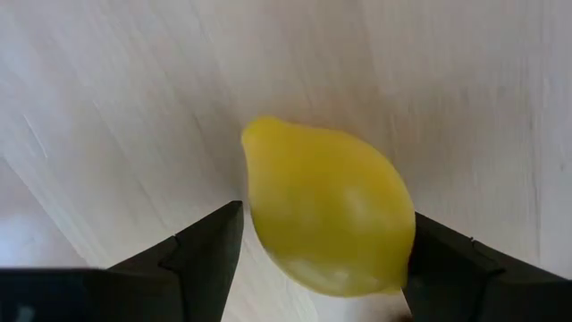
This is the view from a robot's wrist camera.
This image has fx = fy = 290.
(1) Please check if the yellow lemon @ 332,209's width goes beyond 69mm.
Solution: no
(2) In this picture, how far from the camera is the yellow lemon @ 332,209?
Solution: 3.1in
